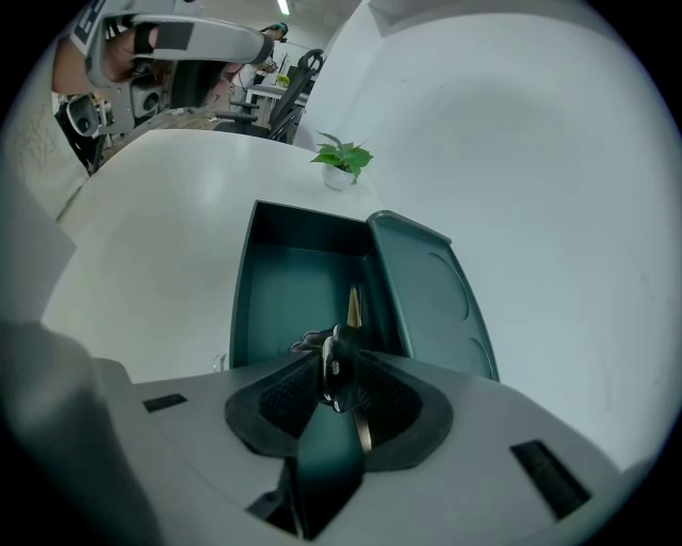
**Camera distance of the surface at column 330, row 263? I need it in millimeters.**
187 millimetres

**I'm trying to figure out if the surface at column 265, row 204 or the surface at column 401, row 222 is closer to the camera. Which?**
The surface at column 265, row 204

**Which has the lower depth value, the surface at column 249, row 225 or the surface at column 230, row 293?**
The surface at column 249, row 225

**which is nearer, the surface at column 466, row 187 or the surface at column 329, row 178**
The surface at column 466, row 187

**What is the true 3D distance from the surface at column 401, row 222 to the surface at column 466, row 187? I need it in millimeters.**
140 millimetres

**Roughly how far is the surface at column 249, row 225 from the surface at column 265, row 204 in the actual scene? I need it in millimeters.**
29 millimetres

